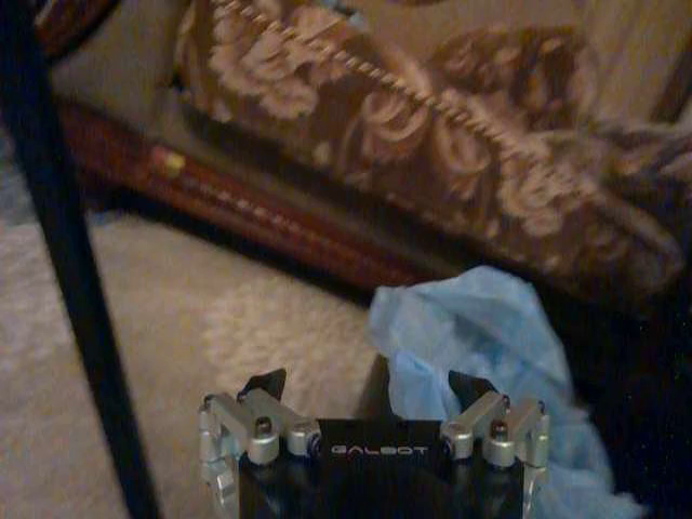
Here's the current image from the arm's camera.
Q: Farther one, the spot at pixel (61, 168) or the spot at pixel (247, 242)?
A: Farther: the spot at pixel (247, 242)
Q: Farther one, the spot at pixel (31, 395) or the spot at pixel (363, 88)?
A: Farther: the spot at pixel (363, 88)
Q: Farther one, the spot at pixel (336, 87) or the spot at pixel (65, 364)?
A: Farther: the spot at pixel (336, 87)
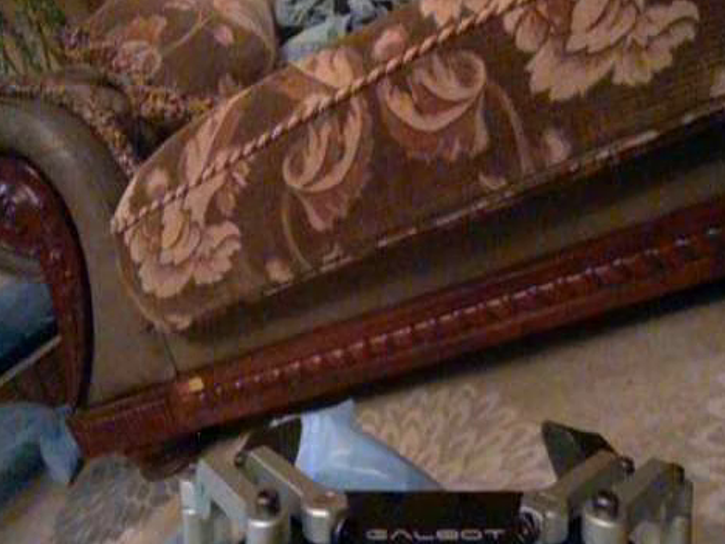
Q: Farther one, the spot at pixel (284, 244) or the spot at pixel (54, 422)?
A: Farther: the spot at pixel (54, 422)
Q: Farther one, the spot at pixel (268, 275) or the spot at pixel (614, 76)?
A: Farther: the spot at pixel (268, 275)
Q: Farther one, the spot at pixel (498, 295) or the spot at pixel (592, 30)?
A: Farther: the spot at pixel (498, 295)
